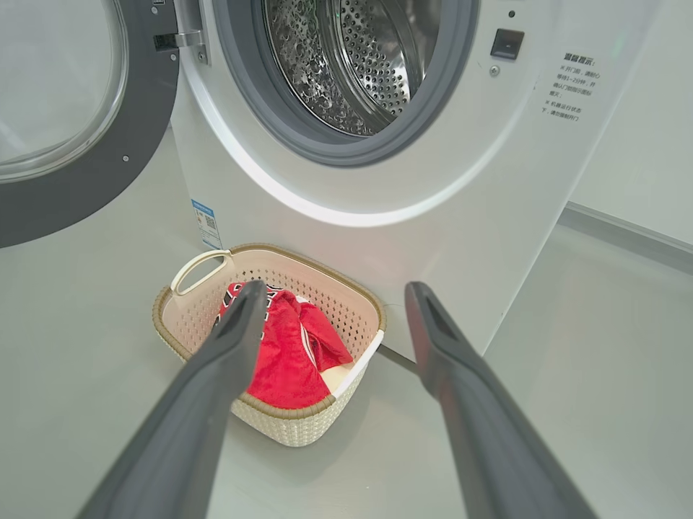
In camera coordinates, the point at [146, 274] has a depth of 70.9 centimeters.
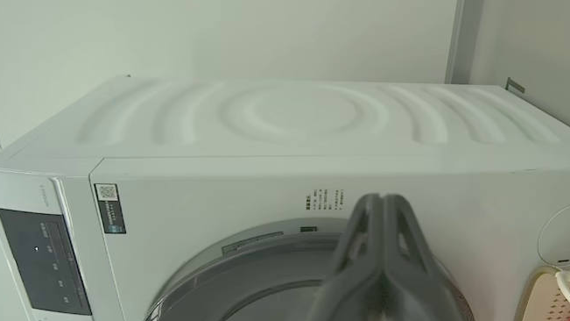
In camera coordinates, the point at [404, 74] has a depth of 107.6 centimeters.
